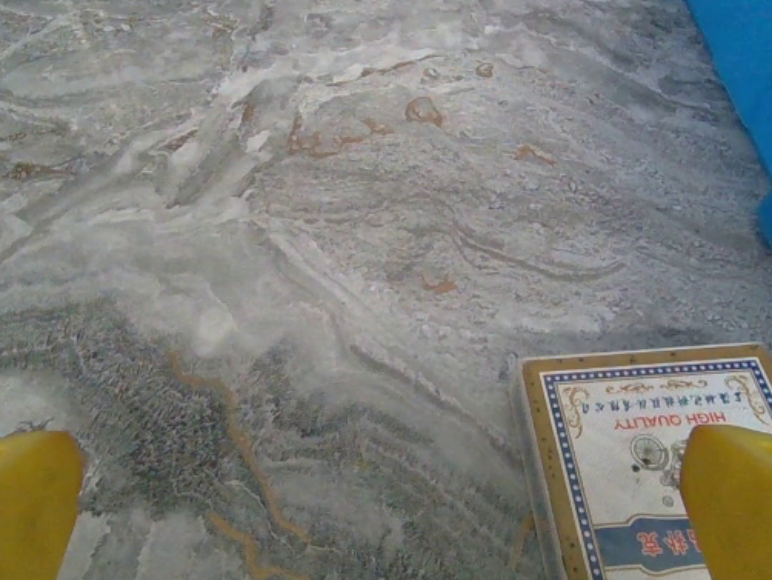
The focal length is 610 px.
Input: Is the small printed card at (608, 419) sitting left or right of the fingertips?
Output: right
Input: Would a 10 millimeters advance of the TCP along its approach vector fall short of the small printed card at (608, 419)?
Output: yes
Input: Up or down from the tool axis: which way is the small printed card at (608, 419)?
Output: down
